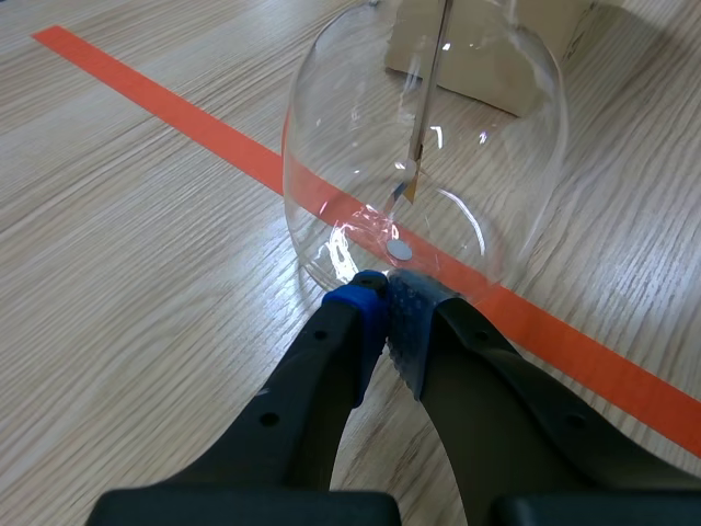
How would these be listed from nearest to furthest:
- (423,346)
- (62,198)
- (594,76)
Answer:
1. (423,346)
2. (62,198)
3. (594,76)

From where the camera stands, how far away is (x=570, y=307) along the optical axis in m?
0.175

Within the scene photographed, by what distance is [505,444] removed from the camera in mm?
78

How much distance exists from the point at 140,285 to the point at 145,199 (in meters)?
0.048

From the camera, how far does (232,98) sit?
0.806 ft

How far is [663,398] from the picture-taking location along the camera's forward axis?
6.07 inches

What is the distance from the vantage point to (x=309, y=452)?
0.228 ft

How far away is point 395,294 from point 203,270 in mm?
97

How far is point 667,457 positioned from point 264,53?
289 mm

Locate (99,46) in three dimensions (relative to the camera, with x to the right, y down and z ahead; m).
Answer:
(-0.164, -0.145, 0.274)

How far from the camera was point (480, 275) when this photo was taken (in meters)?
0.183

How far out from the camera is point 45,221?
0.192m

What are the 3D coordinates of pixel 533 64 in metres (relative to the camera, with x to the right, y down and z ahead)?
(0.093, -0.108, 0.222)

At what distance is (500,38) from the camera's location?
0.222m

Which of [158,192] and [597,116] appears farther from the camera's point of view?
[597,116]

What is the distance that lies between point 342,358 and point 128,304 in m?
0.118

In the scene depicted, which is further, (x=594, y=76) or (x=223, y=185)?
(x=594, y=76)

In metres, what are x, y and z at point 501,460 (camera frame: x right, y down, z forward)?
(0.027, 0.035, 0.079)

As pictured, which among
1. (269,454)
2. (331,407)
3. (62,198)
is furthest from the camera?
(62,198)

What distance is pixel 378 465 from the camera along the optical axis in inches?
5.52

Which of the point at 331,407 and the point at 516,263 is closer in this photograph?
the point at 331,407

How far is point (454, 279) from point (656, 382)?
0.083 meters
